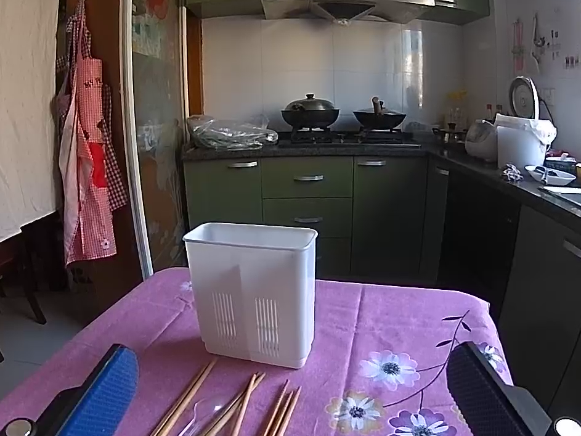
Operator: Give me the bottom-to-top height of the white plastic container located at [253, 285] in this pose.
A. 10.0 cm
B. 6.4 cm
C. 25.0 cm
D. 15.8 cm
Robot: D. 15.8 cm
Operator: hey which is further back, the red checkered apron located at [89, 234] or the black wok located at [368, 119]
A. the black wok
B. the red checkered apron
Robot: A. the black wok
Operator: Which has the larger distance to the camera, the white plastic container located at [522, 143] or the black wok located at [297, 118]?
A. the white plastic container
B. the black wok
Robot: B. the black wok
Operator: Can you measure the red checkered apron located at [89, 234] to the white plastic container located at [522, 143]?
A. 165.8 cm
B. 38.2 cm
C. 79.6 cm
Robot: A. 165.8 cm
